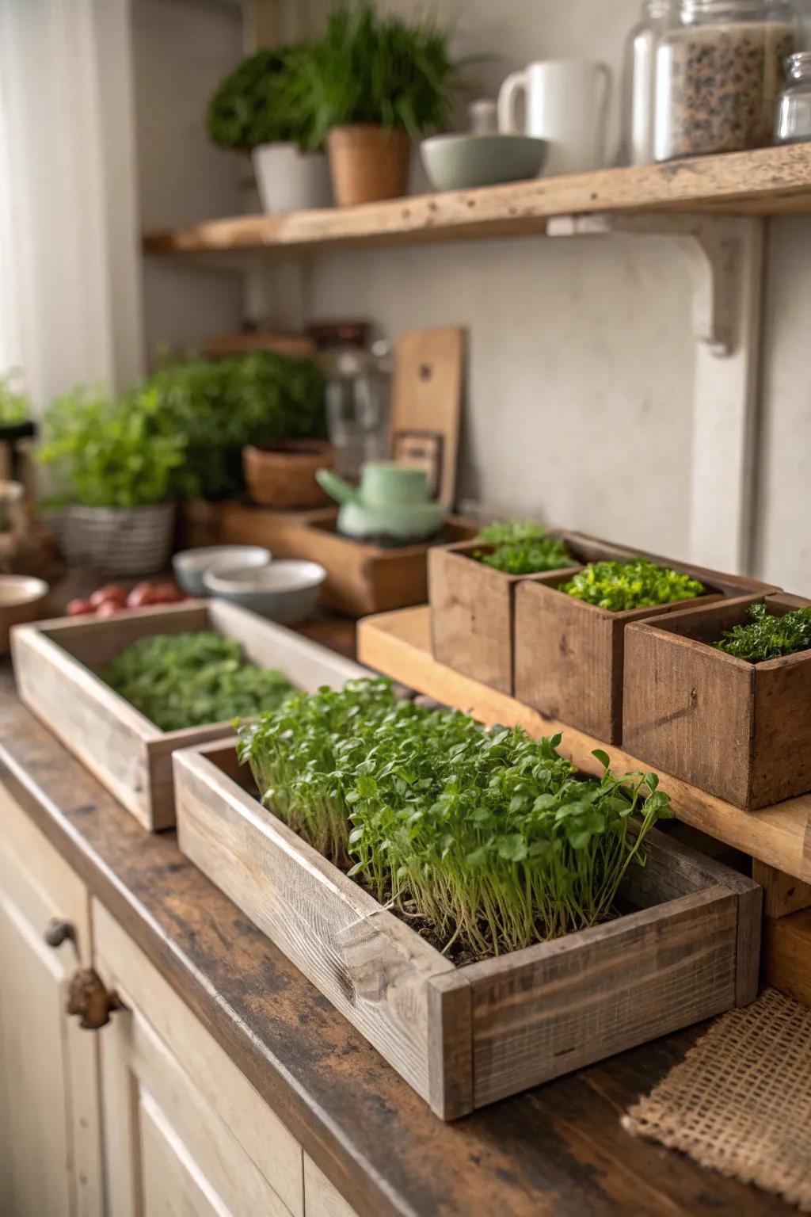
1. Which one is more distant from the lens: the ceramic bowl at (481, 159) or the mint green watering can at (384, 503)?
The mint green watering can
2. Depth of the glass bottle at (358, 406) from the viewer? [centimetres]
246.7 cm
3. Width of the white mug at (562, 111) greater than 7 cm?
Yes
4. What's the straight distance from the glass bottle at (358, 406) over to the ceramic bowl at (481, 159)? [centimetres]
63.1 cm
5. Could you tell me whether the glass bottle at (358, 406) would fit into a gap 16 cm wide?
Yes
